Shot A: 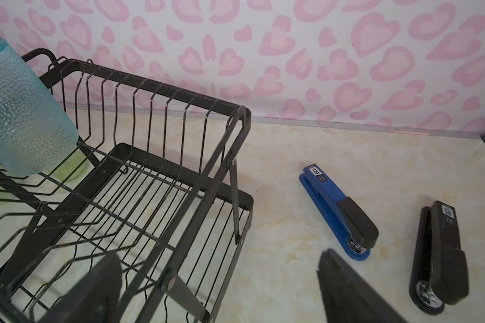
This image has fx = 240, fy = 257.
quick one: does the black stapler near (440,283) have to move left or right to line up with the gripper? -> left
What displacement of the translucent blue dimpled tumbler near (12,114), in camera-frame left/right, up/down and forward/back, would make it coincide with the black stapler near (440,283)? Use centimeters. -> right by 46.0 cm, down by 18.6 cm and forward by 6.2 cm
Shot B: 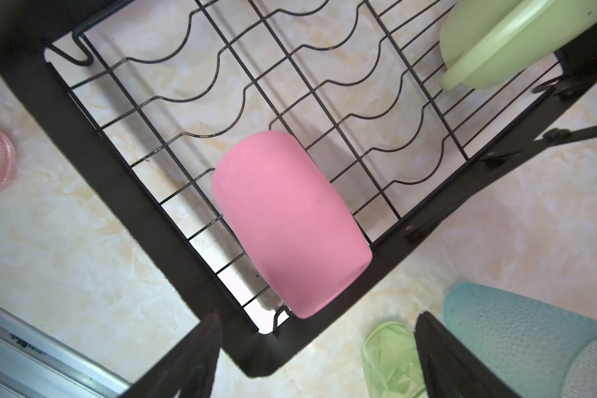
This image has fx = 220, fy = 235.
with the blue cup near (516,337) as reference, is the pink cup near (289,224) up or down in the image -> up
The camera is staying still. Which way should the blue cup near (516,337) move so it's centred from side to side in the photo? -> left
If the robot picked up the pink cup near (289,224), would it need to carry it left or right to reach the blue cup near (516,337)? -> right
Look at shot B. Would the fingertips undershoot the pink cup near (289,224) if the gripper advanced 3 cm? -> yes
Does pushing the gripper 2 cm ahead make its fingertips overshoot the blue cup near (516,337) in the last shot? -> no
